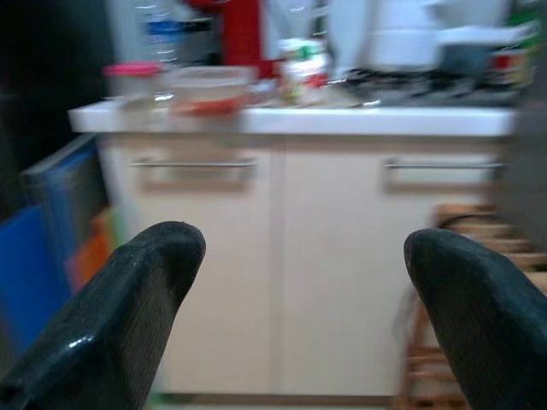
Looking at this photo, what's the depth of the surface at x=95, y=24? Reply in plain English.
The camera depth at the surface at x=95, y=24 is 35.4 inches.
what depth is the surface at x=430, y=305 at
Reply in plain English.
From where the picture was taken, the surface at x=430, y=305 is about 3.6 inches away.
Tell me the distance between the surface at x=122, y=178 and the surface at x=420, y=382. Reply in plain English.
The surface at x=122, y=178 and the surface at x=420, y=382 sit about 29.9 inches from each other.
I need the actual distance from the surface at x=449, y=77 to the surface at x=430, y=305, not the on-screen one. Reply in plain English.
As the crow flies, the surface at x=449, y=77 to the surface at x=430, y=305 is 37.1 inches.
